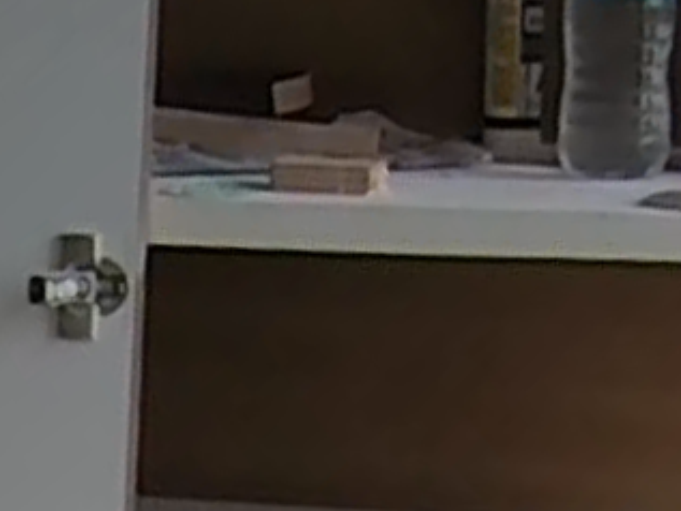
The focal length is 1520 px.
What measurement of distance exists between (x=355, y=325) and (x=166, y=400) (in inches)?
8.97

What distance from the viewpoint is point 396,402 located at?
141.5 centimetres

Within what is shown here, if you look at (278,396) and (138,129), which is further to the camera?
(278,396)

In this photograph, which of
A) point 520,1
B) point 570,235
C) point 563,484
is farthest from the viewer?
point 563,484

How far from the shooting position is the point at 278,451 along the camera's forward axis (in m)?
1.495

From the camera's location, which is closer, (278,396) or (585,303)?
(585,303)

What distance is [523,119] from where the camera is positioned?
1241mm

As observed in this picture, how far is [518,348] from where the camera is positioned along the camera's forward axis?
1315 mm

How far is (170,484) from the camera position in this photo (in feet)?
5.062

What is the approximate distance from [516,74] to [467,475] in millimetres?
403

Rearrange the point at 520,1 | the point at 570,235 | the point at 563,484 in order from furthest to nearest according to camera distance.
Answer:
the point at 563,484 > the point at 520,1 > the point at 570,235

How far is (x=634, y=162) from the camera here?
106.0 centimetres

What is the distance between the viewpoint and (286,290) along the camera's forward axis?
4.620 ft

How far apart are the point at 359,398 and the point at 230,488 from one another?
0.191 meters

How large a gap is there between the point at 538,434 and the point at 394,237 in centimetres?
47.9

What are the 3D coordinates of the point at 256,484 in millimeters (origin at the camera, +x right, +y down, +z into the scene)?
(-83, 228, 1518)

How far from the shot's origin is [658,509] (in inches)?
52.64

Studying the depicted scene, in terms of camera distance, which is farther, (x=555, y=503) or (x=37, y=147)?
(x=555, y=503)

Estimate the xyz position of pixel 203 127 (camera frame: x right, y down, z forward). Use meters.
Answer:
(-0.106, -0.099, 1.172)

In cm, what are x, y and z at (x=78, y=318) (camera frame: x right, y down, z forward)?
(-15.4, 3.7, 89.9)

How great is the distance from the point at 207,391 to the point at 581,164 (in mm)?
542

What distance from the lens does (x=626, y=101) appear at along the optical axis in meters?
1.051

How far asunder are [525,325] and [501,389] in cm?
8.0
